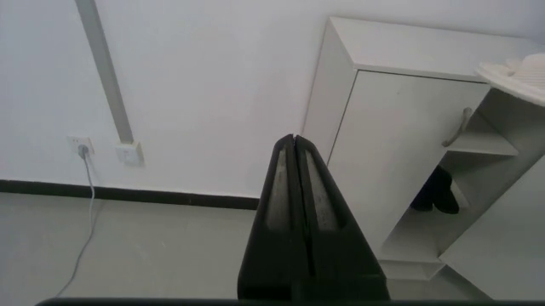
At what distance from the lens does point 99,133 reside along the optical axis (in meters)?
0.845

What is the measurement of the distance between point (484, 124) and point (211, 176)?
2.650 feet

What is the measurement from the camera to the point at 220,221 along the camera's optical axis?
39.89 inches

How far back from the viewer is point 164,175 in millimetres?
960

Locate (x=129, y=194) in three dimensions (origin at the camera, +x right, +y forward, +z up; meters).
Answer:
(-0.512, 1.012, -0.135)

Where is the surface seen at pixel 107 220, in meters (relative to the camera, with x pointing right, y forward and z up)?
(-0.575, 0.982, -0.225)

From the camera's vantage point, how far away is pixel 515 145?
64.9 cm

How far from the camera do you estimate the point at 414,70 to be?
415 millimetres

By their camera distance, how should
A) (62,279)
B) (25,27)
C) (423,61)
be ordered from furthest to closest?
(62,279), (25,27), (423,61)

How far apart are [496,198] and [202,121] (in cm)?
79.3

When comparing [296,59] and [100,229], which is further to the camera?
[100,229]

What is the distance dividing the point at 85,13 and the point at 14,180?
29.77 inches

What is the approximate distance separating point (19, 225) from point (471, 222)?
1413 mm

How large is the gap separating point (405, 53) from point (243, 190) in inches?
27.68

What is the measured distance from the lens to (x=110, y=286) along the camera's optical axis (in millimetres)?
836

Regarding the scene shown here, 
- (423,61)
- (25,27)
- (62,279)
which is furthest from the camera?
(62,279)

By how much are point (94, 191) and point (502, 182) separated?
1.252 m

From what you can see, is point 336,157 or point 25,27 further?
point 25,27

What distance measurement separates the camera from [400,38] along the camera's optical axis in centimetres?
51.8

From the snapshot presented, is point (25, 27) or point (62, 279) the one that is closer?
point (25, 27)

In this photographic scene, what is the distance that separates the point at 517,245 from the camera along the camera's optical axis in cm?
68.0

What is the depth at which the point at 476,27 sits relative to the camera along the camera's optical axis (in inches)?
25.11

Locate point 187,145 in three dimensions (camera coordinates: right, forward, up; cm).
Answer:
(-25.8, 87.0, 3.5)
